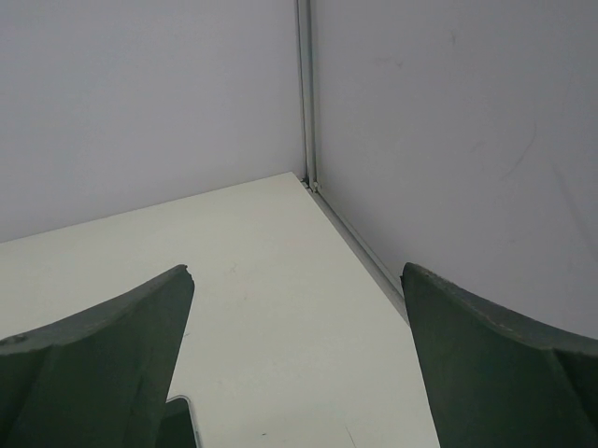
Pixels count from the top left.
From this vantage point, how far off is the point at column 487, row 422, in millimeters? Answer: 82
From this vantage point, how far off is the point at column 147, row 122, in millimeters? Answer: 665
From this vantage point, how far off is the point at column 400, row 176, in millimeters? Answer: 518
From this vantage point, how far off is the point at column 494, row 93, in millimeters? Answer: 338
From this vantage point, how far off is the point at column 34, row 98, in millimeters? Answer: 582
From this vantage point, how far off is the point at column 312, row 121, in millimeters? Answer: 753
